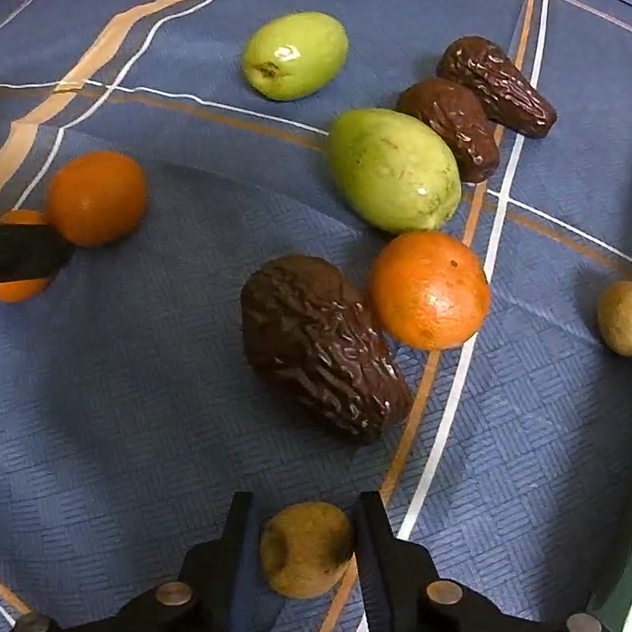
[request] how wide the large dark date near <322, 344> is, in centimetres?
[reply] 3.3 cm
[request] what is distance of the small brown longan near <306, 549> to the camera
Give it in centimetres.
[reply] 10.8 cm
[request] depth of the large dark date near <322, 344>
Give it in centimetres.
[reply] 11.5 cm
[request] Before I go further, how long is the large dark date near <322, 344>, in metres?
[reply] 0.053 m
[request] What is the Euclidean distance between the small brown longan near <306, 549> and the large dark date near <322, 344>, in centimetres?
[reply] 5.1 cm
